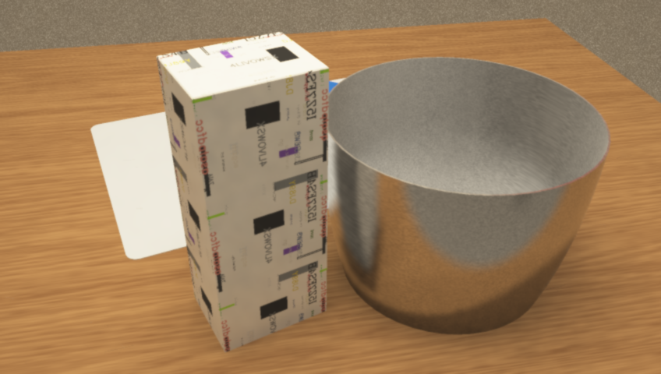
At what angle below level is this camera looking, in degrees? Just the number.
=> 35
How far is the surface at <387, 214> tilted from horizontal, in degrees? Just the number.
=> 88
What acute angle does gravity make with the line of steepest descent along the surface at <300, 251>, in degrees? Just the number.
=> 0
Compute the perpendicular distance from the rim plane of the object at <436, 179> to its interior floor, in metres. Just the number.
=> 0.149
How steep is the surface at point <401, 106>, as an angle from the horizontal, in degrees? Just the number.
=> 86
